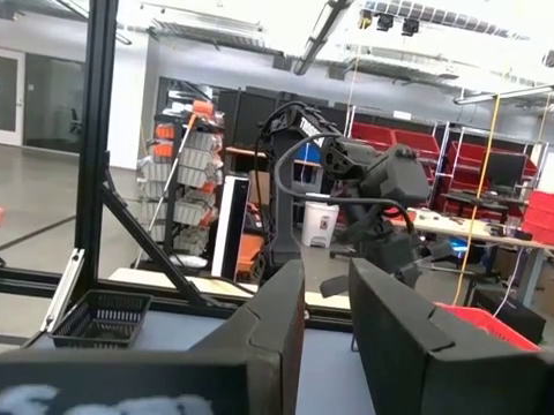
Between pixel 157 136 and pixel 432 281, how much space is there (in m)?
2.664

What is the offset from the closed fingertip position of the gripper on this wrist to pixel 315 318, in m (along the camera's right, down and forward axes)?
(0.065, 0.207, 0.646)

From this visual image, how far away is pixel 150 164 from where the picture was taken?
2.541m

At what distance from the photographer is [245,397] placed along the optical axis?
0.117 ft

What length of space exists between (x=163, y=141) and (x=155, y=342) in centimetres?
209.1

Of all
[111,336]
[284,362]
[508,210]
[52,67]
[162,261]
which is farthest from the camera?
[52,67]

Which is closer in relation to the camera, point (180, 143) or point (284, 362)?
point (284, 362)

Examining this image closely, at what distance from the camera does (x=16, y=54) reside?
449.7cm

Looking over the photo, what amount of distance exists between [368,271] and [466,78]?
5.183 meters

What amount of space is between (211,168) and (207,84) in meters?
2.475

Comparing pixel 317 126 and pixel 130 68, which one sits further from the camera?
pixel 130 68

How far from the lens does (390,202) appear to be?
44.9cm

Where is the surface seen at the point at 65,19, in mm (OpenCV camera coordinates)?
(-2514, -2245, 4477)

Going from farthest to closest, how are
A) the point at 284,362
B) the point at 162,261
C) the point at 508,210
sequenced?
the point at 508,210
the point at 162,261
the point at 284,362

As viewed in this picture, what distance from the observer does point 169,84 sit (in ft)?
15.637

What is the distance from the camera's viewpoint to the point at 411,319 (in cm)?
6.7

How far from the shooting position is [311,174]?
387.0cm

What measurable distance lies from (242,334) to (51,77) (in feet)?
18.016

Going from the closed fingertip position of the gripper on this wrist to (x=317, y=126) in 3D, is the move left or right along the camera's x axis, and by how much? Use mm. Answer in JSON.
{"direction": "right", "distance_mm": 56}

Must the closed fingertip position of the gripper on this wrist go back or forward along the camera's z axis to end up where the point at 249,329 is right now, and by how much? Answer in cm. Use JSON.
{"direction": "back", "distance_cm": 4.5}

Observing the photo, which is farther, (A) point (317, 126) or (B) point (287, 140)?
(B) point (287, 140)

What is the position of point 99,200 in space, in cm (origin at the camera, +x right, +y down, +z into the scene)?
(-31.9, -1.4, 68.1)

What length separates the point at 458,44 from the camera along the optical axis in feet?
13.316

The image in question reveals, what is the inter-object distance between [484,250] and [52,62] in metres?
5.230

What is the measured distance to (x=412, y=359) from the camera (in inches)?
2.47

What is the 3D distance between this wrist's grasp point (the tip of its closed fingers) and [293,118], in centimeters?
61.2

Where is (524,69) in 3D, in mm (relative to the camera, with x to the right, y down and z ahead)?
(2816, -1569, 4113)
